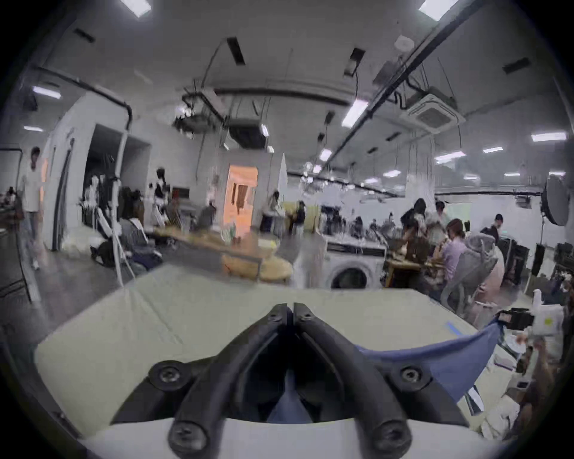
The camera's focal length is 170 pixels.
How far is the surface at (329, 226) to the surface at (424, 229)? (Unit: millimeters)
1648mm
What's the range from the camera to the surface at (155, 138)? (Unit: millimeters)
3204mm
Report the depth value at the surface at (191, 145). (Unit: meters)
4.765m
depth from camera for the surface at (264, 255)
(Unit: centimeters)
112.0cm
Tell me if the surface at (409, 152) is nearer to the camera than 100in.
no
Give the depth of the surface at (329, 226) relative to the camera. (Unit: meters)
2.585m
